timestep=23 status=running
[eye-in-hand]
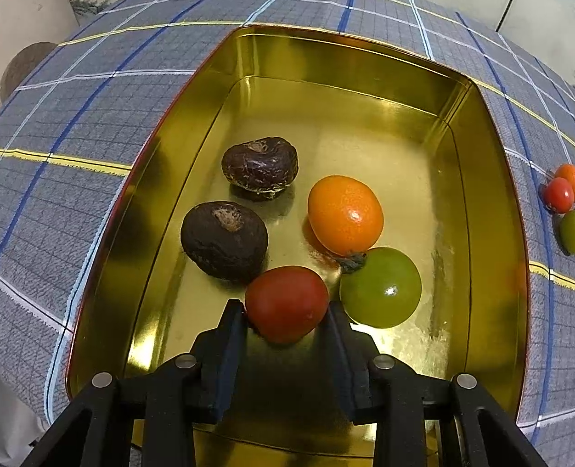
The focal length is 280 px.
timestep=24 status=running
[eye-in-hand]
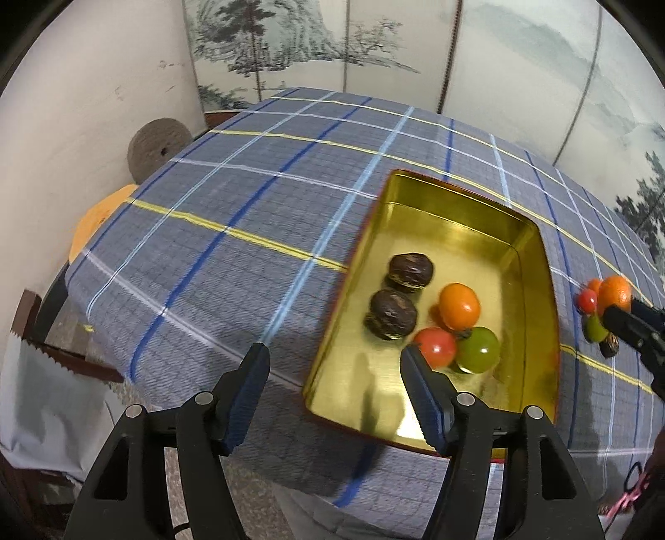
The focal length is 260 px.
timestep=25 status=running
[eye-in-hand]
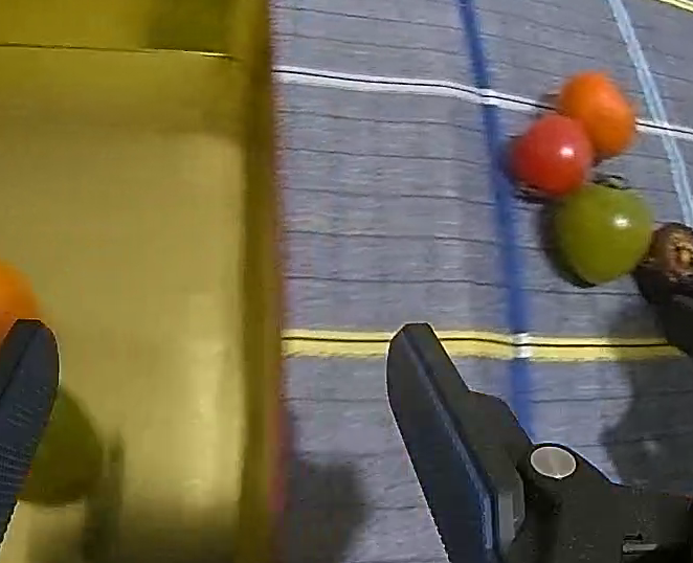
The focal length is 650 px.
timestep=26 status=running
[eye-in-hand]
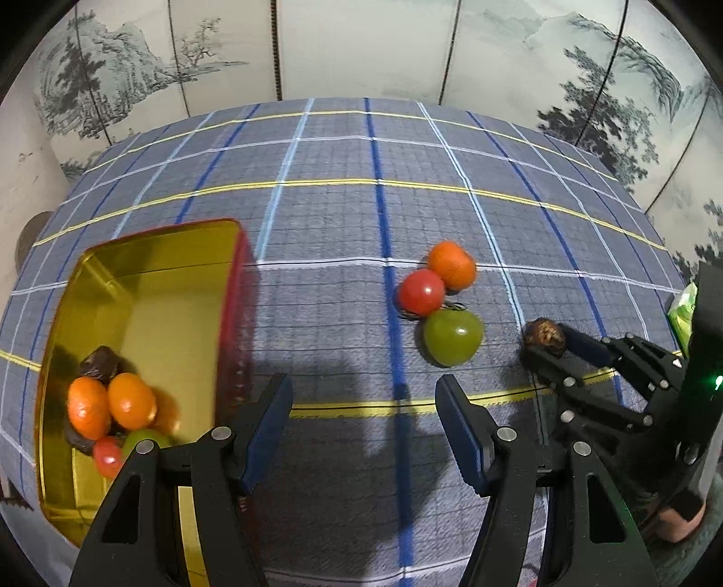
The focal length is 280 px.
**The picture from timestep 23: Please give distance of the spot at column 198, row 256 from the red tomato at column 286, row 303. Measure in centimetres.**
4.0 cm.

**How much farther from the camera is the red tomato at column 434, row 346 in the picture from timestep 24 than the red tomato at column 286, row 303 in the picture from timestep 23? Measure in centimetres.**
5.9 cm.

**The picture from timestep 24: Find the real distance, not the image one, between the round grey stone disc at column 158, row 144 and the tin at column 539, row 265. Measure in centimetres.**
170.5 cm.

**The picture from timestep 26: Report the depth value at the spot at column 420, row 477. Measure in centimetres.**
13.7 cm.

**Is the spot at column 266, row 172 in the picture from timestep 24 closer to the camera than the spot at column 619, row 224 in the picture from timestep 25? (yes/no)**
No.

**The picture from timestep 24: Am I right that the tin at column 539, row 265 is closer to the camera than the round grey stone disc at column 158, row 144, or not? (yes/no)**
Yes.

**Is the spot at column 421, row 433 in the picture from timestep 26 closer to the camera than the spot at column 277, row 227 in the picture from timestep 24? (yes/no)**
Yes.

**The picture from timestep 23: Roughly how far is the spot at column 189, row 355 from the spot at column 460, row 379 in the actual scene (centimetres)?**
8.4 cm.

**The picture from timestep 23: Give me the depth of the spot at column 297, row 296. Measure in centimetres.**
10.3 cm.

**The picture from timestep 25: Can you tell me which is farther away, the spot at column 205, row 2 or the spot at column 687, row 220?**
The spot at column 687, row 220.

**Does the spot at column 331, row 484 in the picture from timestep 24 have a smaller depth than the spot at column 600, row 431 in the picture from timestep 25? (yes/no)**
Yes.

